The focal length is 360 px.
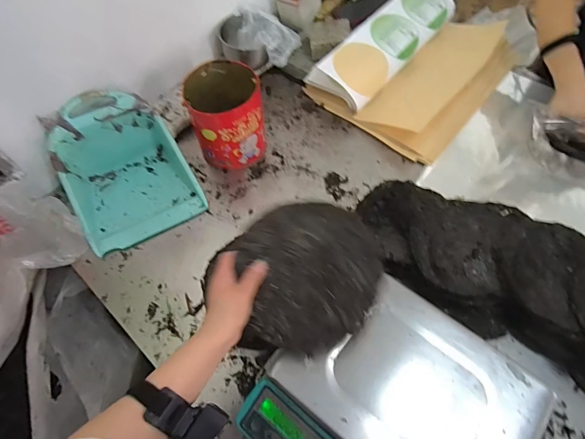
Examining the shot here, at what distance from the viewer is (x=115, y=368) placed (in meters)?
0.655

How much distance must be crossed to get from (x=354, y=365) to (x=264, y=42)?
2.490ft

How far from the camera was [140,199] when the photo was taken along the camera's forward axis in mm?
826

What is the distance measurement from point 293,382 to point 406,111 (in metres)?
0.662

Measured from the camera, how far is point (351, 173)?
0.853 metres

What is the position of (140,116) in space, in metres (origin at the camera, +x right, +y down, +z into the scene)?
(-0.331, -0.225, 0.796)

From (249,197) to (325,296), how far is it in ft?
1.325

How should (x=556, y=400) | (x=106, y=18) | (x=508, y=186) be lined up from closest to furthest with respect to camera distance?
(x=556, y=400) → (x=106, y=18) → (x=508, y=186)

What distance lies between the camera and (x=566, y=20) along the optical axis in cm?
82.2

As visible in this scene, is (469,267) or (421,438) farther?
(469,267)

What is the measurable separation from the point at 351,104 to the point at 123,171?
1.869ft

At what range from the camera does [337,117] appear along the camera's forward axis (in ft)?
3.052

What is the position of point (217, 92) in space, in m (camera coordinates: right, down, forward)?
(-0.166, -0.282, 0.814)

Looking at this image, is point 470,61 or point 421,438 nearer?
point 421,438

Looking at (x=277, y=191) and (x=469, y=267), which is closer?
(x=469, y=267)

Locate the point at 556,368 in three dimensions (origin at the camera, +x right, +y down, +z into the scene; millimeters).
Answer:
(465, 263, 642)

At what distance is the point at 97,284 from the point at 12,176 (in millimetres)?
290

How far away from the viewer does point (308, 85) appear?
969 mm

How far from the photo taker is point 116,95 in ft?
2.551

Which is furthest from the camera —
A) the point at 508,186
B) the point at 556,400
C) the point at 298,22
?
the point at 298,22

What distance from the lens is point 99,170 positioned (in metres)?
0.833

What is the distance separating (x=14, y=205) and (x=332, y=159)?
2.122ft

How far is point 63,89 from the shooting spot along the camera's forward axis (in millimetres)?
752
